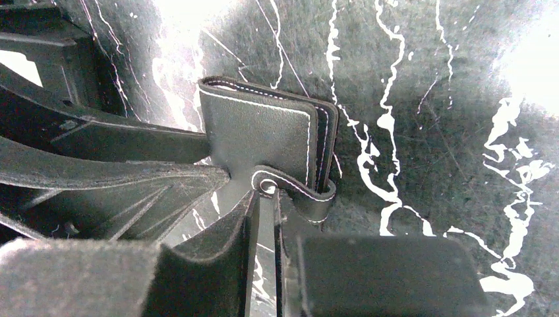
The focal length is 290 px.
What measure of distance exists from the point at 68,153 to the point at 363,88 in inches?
5.89

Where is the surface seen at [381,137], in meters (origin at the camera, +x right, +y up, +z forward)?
(0.045, 0.010, 0.126)

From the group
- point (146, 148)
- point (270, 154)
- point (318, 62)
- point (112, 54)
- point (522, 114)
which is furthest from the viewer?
point (112, 54)

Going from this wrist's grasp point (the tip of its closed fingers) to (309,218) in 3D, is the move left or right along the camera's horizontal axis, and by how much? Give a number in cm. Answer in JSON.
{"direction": "right", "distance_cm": 2.3}

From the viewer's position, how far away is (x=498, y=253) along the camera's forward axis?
4.79 inches

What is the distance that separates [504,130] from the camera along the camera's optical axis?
0.326ft

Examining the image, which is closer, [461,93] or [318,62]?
[461,93]

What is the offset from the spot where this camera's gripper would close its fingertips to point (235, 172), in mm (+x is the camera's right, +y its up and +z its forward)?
(-19, 11, 22)

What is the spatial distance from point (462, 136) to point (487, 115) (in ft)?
0.036

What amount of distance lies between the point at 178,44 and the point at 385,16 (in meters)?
0.118

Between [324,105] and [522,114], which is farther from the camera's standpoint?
[324,105]

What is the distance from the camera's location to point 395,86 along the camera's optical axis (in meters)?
0.113

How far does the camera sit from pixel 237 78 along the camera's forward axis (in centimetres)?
15.5

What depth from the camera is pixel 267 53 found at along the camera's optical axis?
0.450 feet

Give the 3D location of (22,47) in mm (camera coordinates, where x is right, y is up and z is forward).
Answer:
(-164, 72, 180)

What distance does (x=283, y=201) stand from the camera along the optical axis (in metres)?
0.122

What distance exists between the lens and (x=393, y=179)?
13.3 cm

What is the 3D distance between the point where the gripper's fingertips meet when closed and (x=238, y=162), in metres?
0.027

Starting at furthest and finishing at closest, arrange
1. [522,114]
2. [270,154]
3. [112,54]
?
[112,54] → [270,154] → [522,114]

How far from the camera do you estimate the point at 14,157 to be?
101mm

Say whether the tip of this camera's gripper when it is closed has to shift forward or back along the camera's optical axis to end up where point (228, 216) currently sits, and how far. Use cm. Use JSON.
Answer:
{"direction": "back", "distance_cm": 4.6}

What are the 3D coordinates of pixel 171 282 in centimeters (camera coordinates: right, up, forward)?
(-1.6, -1.7, 4.1)

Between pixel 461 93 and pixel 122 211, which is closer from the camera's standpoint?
pixel 461 93

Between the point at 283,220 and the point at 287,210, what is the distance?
0.038ft

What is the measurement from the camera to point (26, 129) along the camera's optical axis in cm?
13.4

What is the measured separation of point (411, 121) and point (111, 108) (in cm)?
24.5

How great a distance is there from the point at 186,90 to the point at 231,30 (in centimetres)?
5.8
